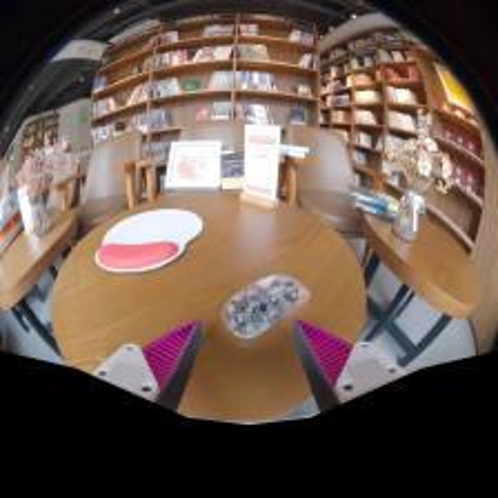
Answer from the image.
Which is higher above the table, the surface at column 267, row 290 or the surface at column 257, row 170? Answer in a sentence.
The surface at column 257, row 170 is higher.
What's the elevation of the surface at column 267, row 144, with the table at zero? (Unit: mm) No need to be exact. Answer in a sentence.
Its height is 165 mm.
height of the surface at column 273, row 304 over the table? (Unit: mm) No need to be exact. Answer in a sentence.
It's 16 mm up.
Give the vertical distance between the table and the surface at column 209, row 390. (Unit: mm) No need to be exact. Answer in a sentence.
Its height is 0 mm.
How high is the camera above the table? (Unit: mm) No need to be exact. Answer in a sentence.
It's 192 mm up.
